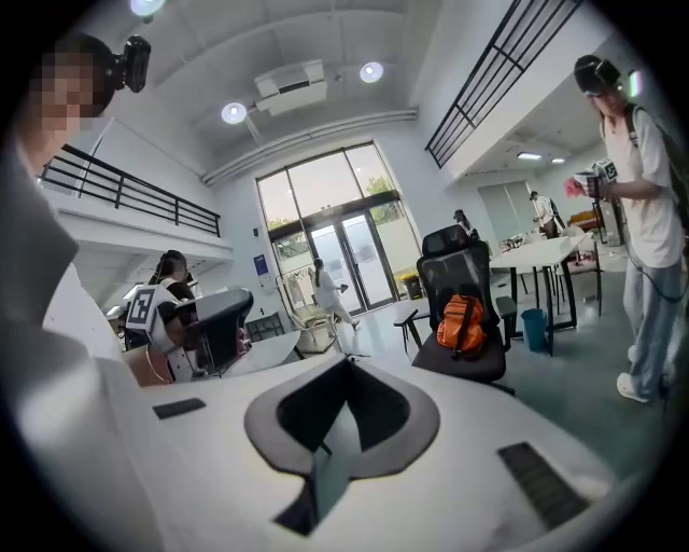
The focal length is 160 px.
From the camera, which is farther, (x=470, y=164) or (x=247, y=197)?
(x=247, y=197)

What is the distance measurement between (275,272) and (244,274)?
0.835 metres

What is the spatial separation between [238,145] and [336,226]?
3.999 m

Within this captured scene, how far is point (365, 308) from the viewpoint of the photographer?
13.104ft

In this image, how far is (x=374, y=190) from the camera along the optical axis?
4058mm

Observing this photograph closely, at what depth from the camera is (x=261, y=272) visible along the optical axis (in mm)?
3723

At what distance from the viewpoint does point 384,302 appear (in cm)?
399.8

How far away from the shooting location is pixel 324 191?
13.291 feet

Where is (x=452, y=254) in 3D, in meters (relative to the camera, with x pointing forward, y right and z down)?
(1.036, 0.773, -0.128)

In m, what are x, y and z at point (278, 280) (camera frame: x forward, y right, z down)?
(3.727, -1.586, 0.191)

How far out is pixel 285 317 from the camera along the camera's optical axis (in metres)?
3.702

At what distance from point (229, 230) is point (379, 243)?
3961 mm

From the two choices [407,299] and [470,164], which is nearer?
[470,164]

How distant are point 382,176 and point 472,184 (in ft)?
8.733

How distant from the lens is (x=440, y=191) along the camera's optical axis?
12.021 ft

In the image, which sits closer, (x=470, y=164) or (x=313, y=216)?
(x=470, y=164)

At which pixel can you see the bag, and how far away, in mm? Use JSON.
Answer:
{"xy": [462, 320], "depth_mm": 855}

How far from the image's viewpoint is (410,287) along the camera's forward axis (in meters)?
3.676
